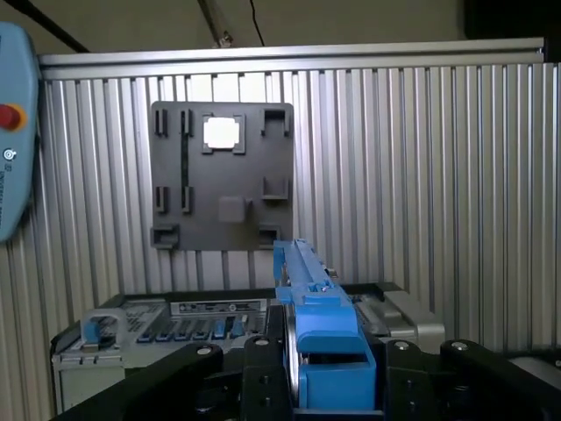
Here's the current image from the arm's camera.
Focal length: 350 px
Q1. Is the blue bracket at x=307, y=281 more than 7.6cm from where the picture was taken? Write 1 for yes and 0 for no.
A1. 1

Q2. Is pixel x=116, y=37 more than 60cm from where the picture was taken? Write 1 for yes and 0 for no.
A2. 1

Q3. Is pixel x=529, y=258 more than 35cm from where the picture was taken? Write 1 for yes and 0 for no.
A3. 1

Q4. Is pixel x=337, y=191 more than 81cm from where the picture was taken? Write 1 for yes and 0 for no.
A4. 0

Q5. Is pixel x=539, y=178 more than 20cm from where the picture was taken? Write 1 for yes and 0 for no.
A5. 1

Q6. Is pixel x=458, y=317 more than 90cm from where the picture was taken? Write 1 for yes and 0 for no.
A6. 0

